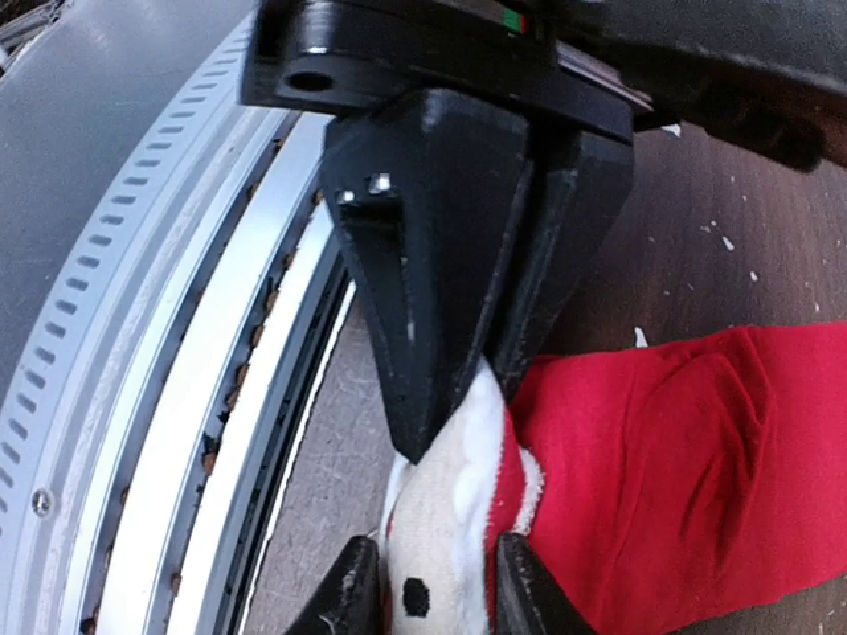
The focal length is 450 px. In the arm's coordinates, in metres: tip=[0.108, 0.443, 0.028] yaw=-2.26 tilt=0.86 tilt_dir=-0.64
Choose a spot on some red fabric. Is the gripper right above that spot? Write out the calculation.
Red fabric: pixel (692, 457)
Going straight down, the gripper lands at: (436, 555)
Gap right in the picture ≈ 0.068 m
Gap up in the picture ≈ 0.018 m
Picture right, in the arm's axes = (cos(yaw), sin(yaw)) = (cos(-2.26), sin(-2.26)) = (-0.636, -0.772)
Picture up, in the arm's axes = (-sin(yaw), cos(yaw)) = (0.772, -0.636)
Move = gap right × picture right + gap up × picture up = 0.068 × (-0.636, -0.772) + 0.018 × (0.772, -0.636) = (-0.029, -0.064) m
New position = tip + move = (0.108, 0.443) + (-0.029, -0.064) = (0.079, 0.379) m
Length of the move = √((-0.029)² + (-0.064)²) = 0.070 m
Lined up (within 0.02 m)? 0.070 ≥ 0.02, so no
